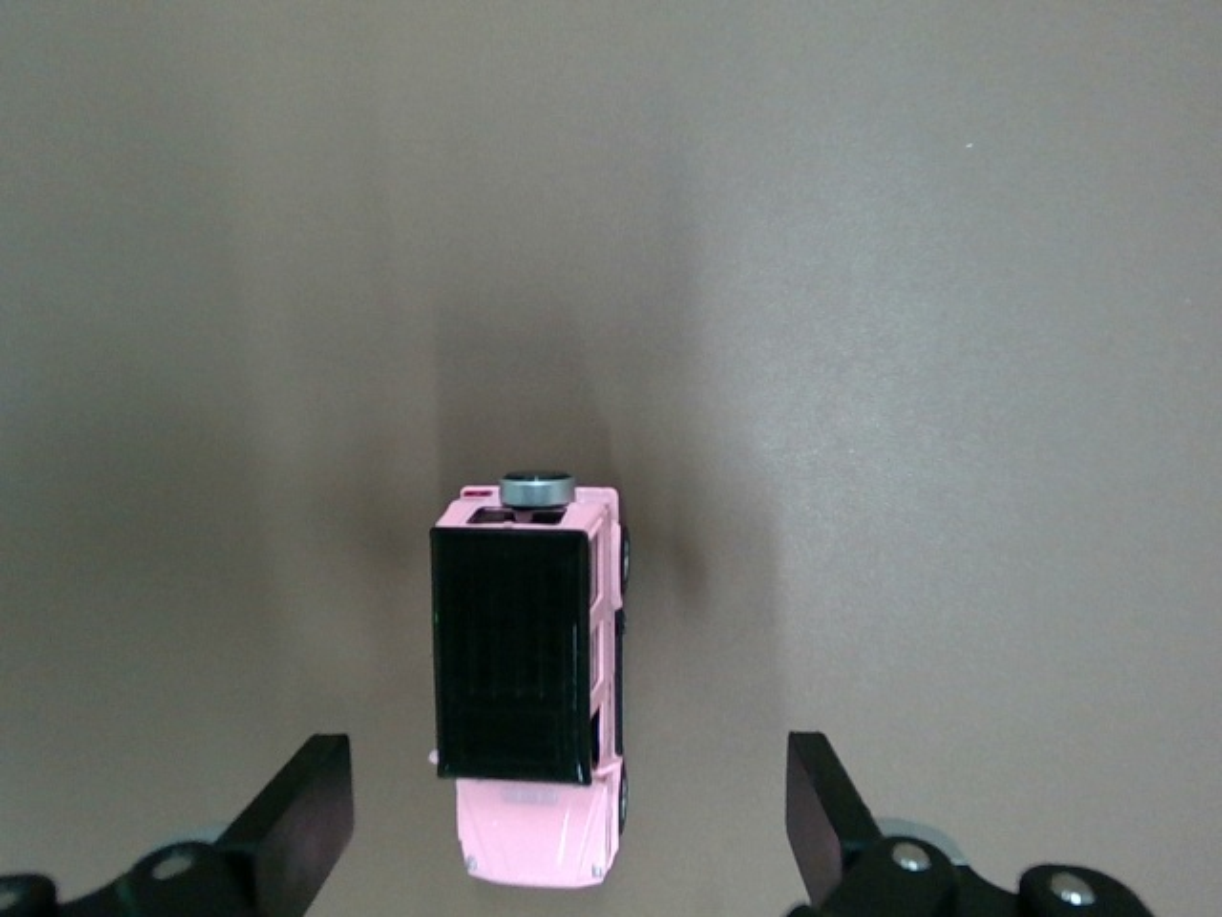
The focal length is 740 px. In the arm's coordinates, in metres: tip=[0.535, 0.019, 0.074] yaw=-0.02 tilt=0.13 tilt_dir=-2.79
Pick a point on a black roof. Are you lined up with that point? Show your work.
Black roof: at (512, 648)
Spot straight below the gripper: (590, 690)
Error right in the picture: about -0.020 m
Error up in the picture: about 0.012 m
Picture right, in the arm's axes = (cos(yaw), sin(yaw)) = (cos(-0.02), sin(-0.02)) = (1.000, -0.020)
Picture up, in the arm's axes = (-sin(yaw), cos(yaw)) = (0.020, 1.000)
Move = error right * picture right + error up * picture up = -0.020 * (1.000, -0.020) + 0.012 * (0.020, 1.000) = (-0.020, 0.012) m
Target = tip + move = (0.535, 0.019) + (-0.020, 0.012) = (0.515, 0.031) m
Length of the move = sqrt((-0.020)^2 + 0.012^2) = 0.023 m
Lined up (within 0.02 m)? 0.023 >= 0.02, so no
